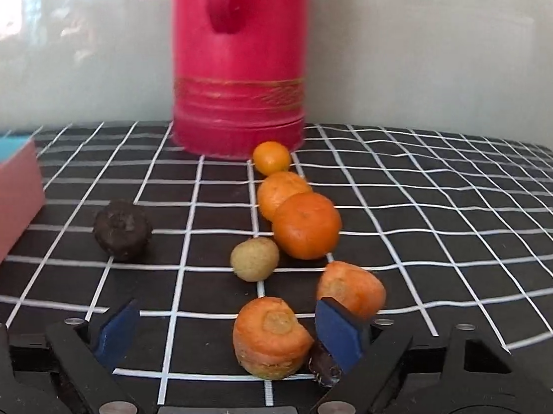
[request] Ignoring how they appear in the image, which is smaller: the pale round fruit located at (254, 257) or the dark wrinkled fruit located at (122, 228)?
Options: the pale round fruit | the dark wrinkled fruit
[reply] the pale round fruit
[request] In the camera image, is the dark wrinkled fruit located at (122, 228) up or down from the orange carrot chunk?
Options: down | up
[reply] up
[request] Seen from the camera, does the pale round fruit located at (254, 257) have to move closer or farther to get over to the small kumquat?
Options: farther | closer
[reply] farther
[request] In the frame, is the tall red thermos to the right or to the left of the dark wrinkled fruit located at (122, 228)?
Options: right | left
[reply] right
[request] To get the tall red thermos onto the dark wrinkled fruit located at (122, 228), is the required image direction down or up?
Options: up | down
[reply] down
[request] Taking the orange carrot chunk as the fixed target, in which direction, right or left, must the dark wrinkled fruit located at (122, 228) travel within the frame?
Options: right | left
[reply] right
